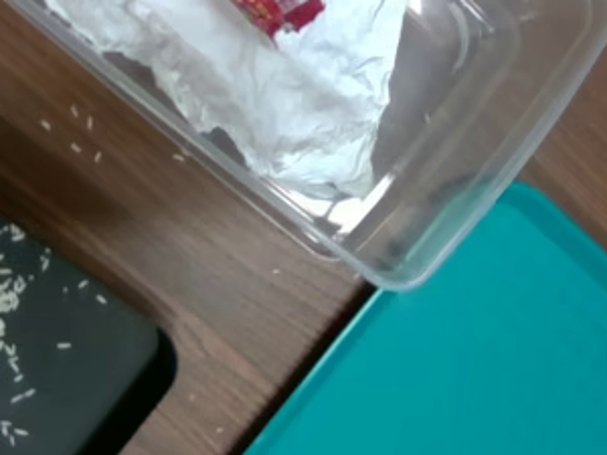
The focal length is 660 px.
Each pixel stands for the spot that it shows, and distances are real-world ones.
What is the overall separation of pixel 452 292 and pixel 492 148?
4.73 inches

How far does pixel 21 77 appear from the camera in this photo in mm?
351

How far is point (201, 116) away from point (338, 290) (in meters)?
0.138

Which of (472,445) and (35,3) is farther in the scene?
(472,445)

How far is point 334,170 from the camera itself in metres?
0.376

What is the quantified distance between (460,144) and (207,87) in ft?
0.506

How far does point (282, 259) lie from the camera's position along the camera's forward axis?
1.300ft

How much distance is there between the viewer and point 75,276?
368mm

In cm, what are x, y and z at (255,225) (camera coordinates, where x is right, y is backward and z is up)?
(-2.8, -39.0, 0.2)

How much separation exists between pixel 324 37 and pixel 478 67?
0.334ft

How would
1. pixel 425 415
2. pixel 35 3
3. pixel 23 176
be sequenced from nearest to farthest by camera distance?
pixel 35 3
pixel 23 176
pixel 425 415

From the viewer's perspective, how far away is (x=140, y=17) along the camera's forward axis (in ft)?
1.102

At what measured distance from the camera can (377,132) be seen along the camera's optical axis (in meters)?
0.389

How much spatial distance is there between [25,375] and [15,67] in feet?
0.555

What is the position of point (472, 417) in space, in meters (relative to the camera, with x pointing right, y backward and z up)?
(0.111, -0.435, -0.124)

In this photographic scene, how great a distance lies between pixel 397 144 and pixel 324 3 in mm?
95

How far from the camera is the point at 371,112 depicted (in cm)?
37.4

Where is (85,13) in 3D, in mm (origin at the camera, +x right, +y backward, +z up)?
(-109, -325, 108)

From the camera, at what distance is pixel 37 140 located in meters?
0.357

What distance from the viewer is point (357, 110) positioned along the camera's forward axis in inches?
14.63

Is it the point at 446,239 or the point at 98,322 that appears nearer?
the point at 446,239

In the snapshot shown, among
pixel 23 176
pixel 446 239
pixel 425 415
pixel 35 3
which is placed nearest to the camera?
pixel 446 239

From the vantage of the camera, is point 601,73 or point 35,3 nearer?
point 35,3
